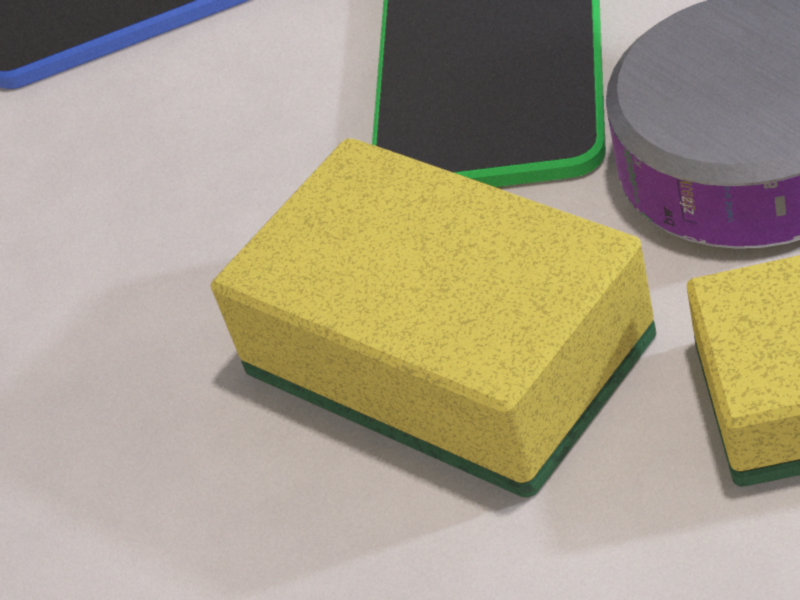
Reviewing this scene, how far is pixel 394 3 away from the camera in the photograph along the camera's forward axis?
2.243 feet

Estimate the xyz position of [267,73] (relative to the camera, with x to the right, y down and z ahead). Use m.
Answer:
(-0.047, -0.080, 0.685)

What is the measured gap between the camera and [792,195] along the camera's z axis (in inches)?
22.02

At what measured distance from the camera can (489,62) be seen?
0.65m

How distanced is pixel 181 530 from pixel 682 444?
14.4cm

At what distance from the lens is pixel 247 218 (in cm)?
63.6

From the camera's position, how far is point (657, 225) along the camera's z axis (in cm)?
58.8

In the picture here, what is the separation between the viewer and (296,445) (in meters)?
0.56

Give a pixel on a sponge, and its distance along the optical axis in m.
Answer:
(440, 312), 0.533 m

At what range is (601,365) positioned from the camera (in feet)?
1.77

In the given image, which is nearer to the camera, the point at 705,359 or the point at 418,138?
the point at 705,359

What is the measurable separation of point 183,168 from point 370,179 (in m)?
0.11

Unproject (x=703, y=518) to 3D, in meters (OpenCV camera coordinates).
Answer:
(0.081, 0.058, 0.518)

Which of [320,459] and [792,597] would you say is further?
[320,459]

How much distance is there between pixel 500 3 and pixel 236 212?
0.12m

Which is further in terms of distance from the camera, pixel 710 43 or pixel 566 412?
pixel 710 43

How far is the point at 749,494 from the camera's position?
0.52m

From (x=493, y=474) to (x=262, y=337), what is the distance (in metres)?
0.08
